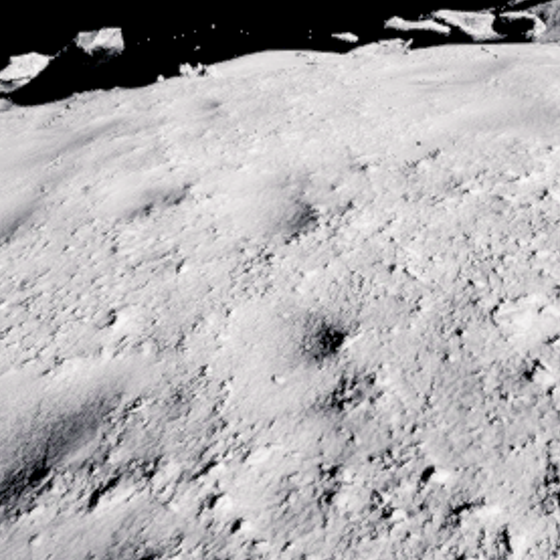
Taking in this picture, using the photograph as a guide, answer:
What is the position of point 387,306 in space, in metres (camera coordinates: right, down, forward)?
(0.49, 0.12, 3.17)

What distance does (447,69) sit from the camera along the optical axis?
6898 millimetres

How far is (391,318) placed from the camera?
10.1 feet

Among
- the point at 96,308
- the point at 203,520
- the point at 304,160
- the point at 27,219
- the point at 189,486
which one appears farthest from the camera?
the point at 304,160

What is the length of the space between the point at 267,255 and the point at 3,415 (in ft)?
5.58

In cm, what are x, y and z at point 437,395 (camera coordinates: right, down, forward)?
(59, 43, 257)

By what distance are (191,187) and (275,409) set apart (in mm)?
2564

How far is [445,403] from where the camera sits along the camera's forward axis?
253 cm

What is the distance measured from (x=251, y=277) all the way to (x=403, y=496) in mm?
1731

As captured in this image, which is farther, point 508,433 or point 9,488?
point 9,488

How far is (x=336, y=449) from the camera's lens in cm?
241

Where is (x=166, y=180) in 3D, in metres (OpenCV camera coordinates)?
(-0.90, -0.78, 4.95)

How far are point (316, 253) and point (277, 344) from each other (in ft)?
2.91

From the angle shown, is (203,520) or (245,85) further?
(245,85)

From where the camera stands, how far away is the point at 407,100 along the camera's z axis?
6.17 meters

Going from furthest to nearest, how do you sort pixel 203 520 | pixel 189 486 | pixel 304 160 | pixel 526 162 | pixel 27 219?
pixel 304 160
pixel 27 219
pixel 526 162
pixel 189 486
pixel 203 520

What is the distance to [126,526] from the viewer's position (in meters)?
2.22

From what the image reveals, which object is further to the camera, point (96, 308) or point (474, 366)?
point (96, 308)

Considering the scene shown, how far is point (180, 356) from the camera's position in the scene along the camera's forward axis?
3060 mm

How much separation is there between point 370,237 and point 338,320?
2.82ft

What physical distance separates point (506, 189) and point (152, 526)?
2.94 meters

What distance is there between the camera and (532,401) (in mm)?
2465

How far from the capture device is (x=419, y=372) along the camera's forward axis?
8.87 ft
